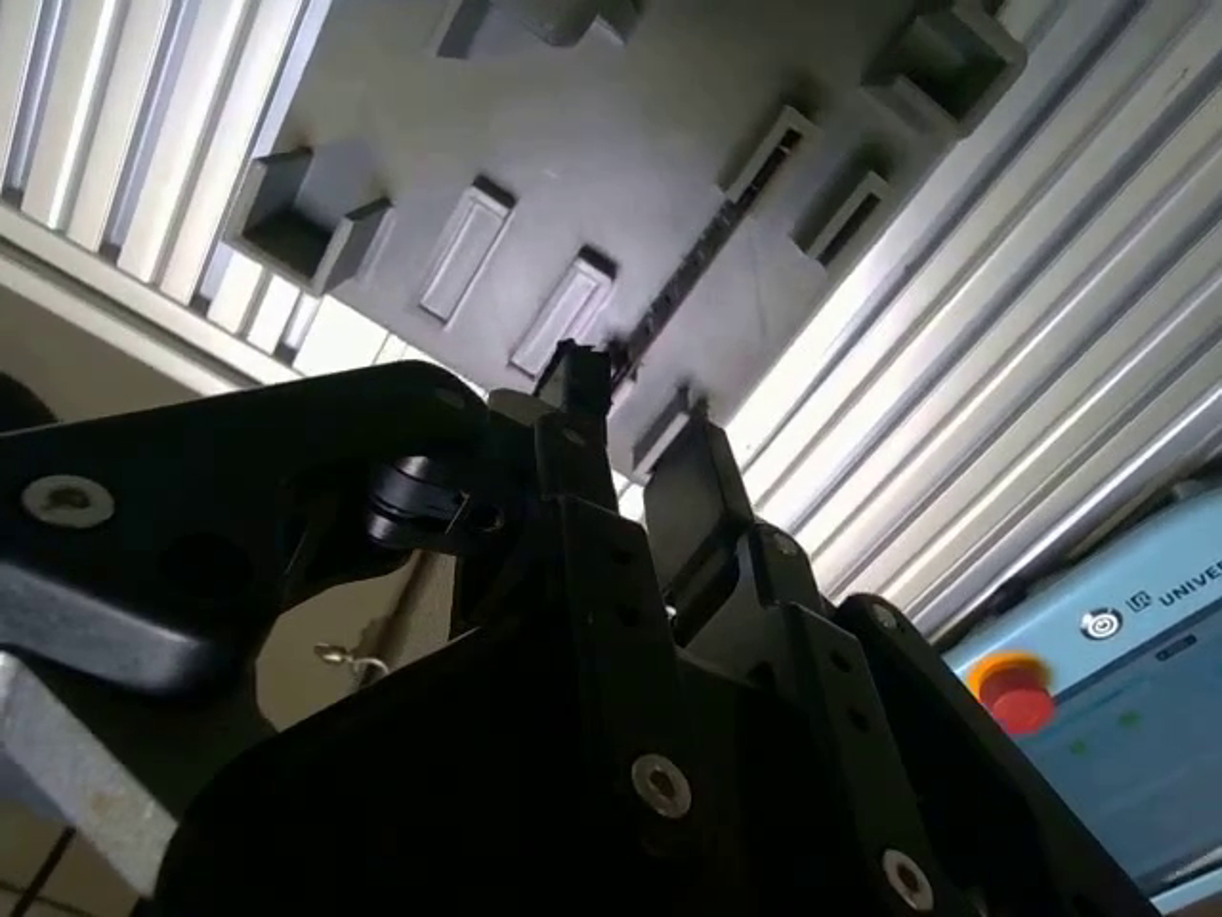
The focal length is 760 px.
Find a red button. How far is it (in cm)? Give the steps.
Location: (1016, 696)
Opposite edges: (1003, 669), (1034, 731)
Size in pixels = sqrt((1034 - 1003)**2 + (731 - 669)**2) = 69 px
Real size ~ 2.9 cm
Distance from the camera = focal length * real size / size in pixels = 760 * 2.9 / 69 = 31.9 cm
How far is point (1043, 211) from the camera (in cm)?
28.4
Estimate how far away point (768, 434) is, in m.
0.335
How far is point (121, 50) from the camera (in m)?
0.278
